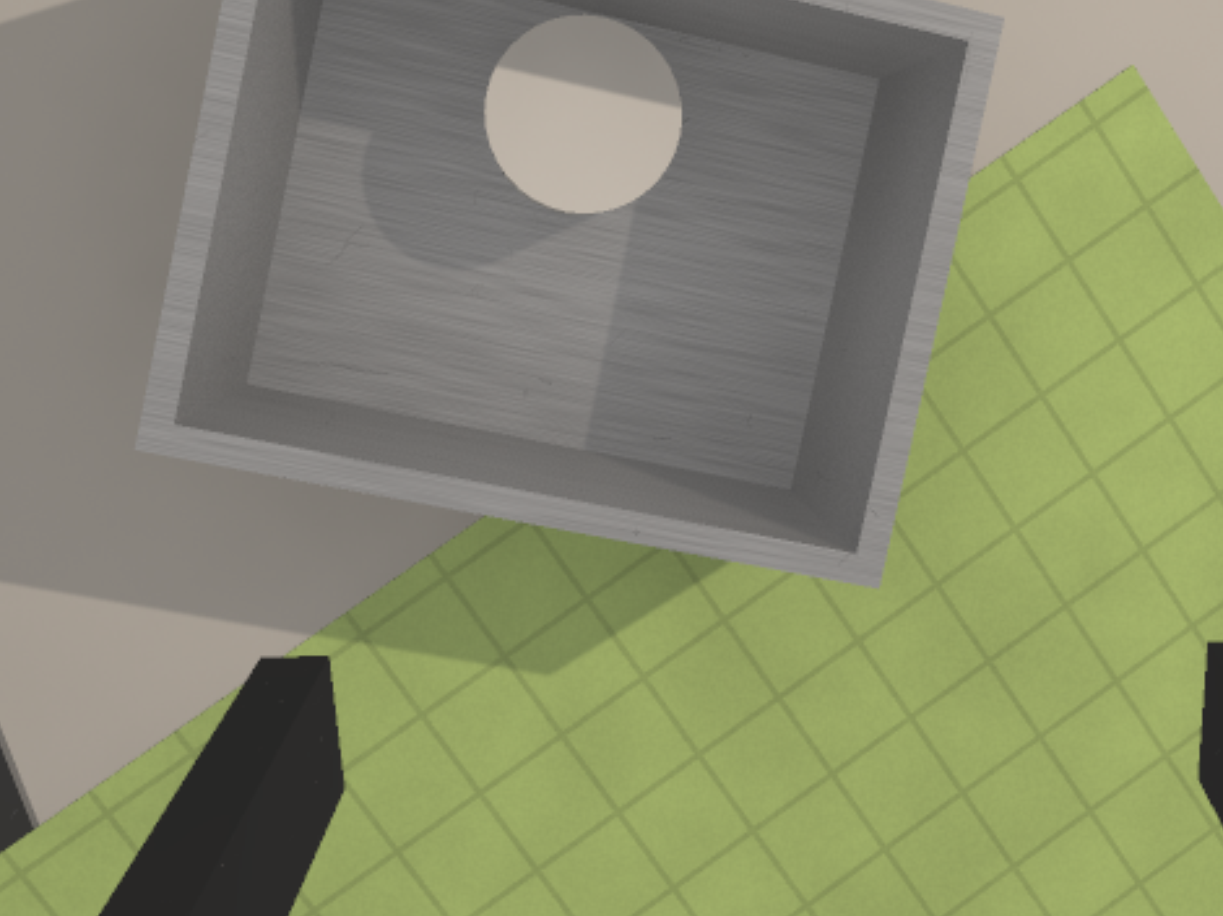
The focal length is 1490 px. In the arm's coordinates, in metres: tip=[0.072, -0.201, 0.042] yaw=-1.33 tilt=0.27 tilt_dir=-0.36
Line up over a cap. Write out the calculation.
Cap: pixel (584, 115)
Spot straight below the gripper: (656, 495)
Error right in the picture ≈ -0.011 m
Error up in the picture ≈ 0.063 m
Picture right, in the arm's axes = (cos(yaw), sin(yaw)) = (cos(-1.33), sin(-1.33)) = (0.238, -0.971)
Picture up, in the arm's axes = (-sin(yaw), cos(yaw)) = (0.971, 0.238)
Move = error right * picture right + error up * picture up = -0.011 * (0.238, -0.971) + 0.063 * (0.971, 0.238) = (0.059, 0.026) m
New position = tip + move = (0.072, -0.201) + (0.059, 0.026) = (0.131, -0.175) m
Distance to move = sqrt(0.059^2 + 0.026^2) = 0.064 m
Lined up before the move (within 0.02 m)? 0.064 >= 0.02, so no
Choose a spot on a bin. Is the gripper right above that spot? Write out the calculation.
Bin: pixel (529, 321)
Spot straight below the gripper: (656, 495)
Error right in the picture ≈ -0.021 m
Error up in the picture ≈ 0.031 m
Picture right, in the arm's axes = (cos(yaw), sin(yaw)) = (cos(-1.33), sin(-1.33)) = (0.238, -0.971)
Picture up, in the arm's axes = (-sin(yaw), cos(yaw)) = (0.971, 0.238)
Move = error right * picture right + error up * picture up = -0.021 * (0.238, -0.971) + 0.031 * (0.971, 0.238) = (0.025, 0.028) m
New position = tip + move = (0.072, -0.201) + (0.025, 0.028) = (0.097, -0.173) m
Distance to move = sqrt(0.025^2 + 0.028^2) = 0.038 m
Lined up (within 0.02 m)? 0.038 >= 0.02, so no
